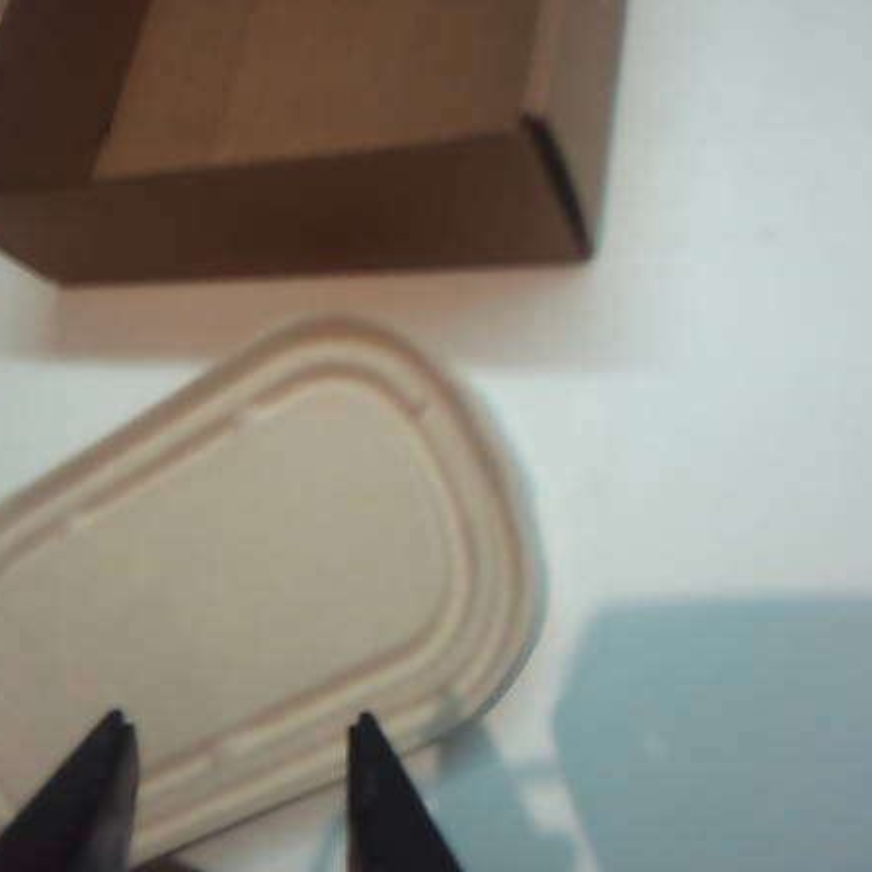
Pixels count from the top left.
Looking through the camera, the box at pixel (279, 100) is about 32.2 centimetres away.
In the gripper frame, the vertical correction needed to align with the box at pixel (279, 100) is 0.6 centimetres up.
